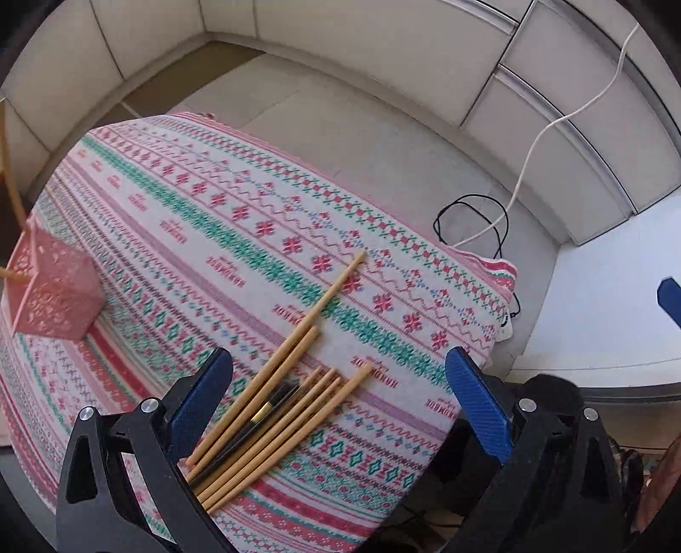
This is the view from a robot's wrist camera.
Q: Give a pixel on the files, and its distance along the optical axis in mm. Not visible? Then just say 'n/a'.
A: n/a
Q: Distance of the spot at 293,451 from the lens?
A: Estimated at 168 mm.
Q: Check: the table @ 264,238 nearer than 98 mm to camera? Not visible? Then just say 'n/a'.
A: no
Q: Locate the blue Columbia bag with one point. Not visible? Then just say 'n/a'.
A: n/a
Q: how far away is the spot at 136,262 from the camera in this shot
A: 193 mm or so.
